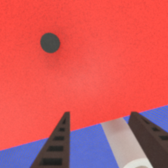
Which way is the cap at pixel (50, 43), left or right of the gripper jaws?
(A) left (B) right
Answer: A
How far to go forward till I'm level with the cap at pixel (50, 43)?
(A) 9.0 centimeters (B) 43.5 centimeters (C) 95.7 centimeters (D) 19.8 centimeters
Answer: A
